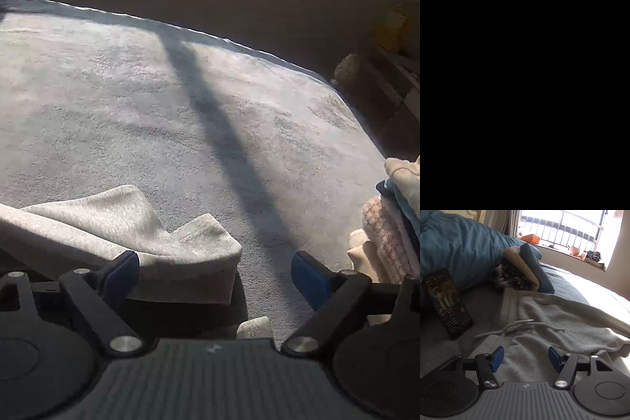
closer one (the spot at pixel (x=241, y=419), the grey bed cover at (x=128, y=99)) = The spot at pixel (x=241, y=419)
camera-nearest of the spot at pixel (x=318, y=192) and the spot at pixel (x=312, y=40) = The spot at pixel (x=318, y=192)
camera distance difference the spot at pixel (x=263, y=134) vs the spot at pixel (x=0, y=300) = 48.6 cm
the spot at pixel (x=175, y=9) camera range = 131.7 cm
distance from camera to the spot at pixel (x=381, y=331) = 6.0 cm
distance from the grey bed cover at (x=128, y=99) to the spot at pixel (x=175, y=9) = 118.2 cm
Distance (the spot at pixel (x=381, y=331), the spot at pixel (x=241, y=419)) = 4.0 cm
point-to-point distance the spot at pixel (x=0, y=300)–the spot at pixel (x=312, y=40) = 178.1 cm
